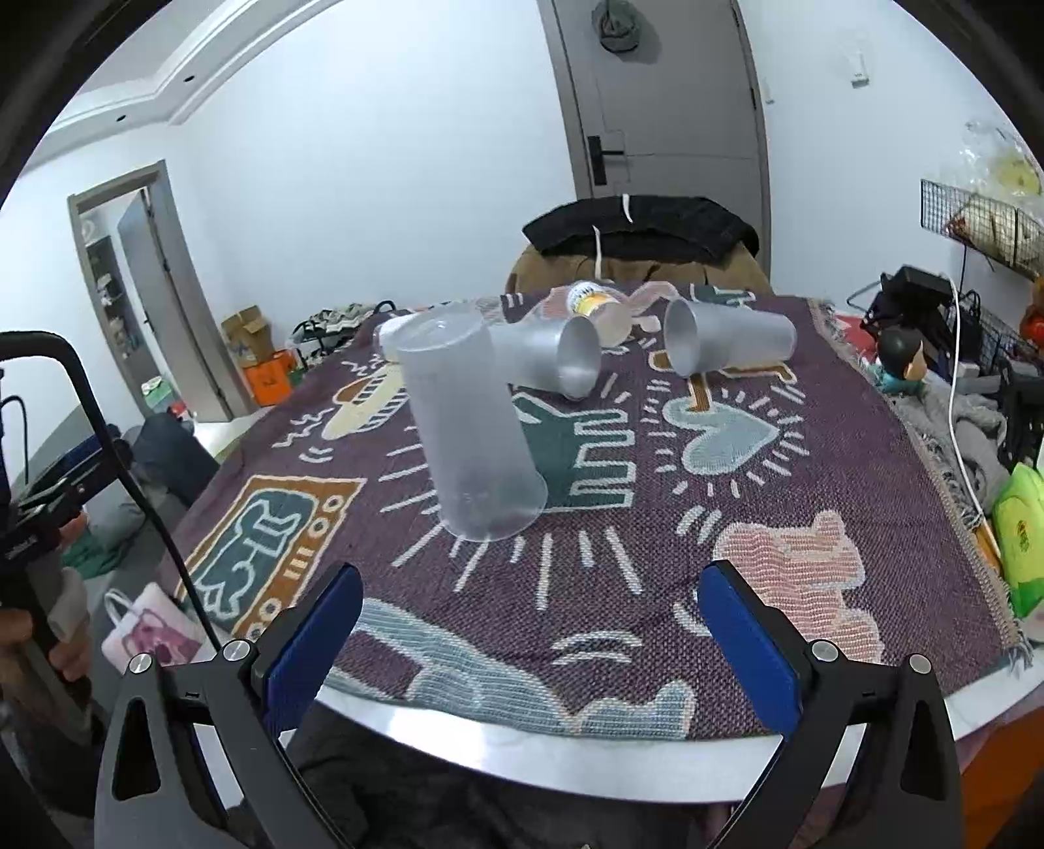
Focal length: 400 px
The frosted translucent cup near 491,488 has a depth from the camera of 27 centimeters.
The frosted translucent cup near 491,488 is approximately 6 centimeters in width.
